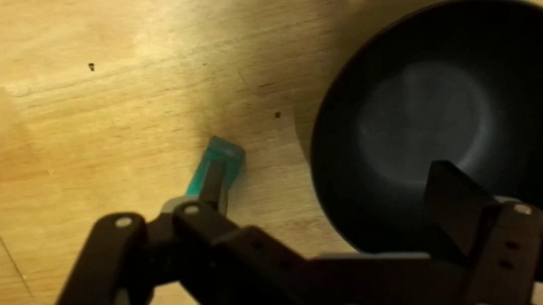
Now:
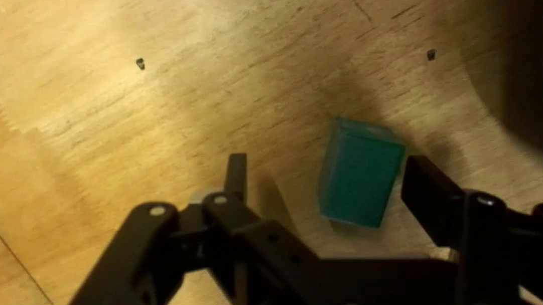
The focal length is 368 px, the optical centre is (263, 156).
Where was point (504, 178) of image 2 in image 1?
[305, 197]
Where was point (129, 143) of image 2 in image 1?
[72, 116]
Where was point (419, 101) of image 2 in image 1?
[265, 140]
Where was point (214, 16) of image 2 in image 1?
[148, 52]
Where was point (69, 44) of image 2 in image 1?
[42, 39]
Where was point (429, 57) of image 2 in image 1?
[276, 116]
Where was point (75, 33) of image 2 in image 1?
[48, 33]
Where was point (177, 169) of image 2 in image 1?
[102, 142]
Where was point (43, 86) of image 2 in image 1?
[16, 61]
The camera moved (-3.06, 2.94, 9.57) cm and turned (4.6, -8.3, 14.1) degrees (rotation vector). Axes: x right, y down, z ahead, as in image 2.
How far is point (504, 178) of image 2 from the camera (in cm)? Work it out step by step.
Match in image 1: (305, 197)
Lens distortion: small
Without the rotation = (305, 197) rotated by (-4.6, 8.3, -14.1) degrees = (374, 210)
Shift in x = 374 − 504 = -130 px
Pixels from centre = 374 − 263 = 111 px
Depth = (focal length × move right − pixels from centre × move ahead) ÷ shift = (368 × (-3.06) − 111 × 9.57) ÷ (-130) = (-1126.08 − 1062.27) ÷ (-130) = -2188.35 ÷ (-130) = 16.8 cm
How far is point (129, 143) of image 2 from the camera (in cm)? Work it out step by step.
Match in image 1: (72, 116)
Lens distortion: small
Without the rotation = (72, 116) rotated by (-4.6, 8.3, -14.1) degrees = (135, 185)
Shift in y = 185 − 143 = 42 px
Pixels from centre = 185 − 156 = 29 px
Depth = (focal length × move down − pixels from centre × move ahead) ÷ shift = (368 × 2.94 − 29 × 9.57) ÷ 42 = (1081.92 − 277.53) ÷ 42 = 804.39 ÷ 42 = 19.2 cm
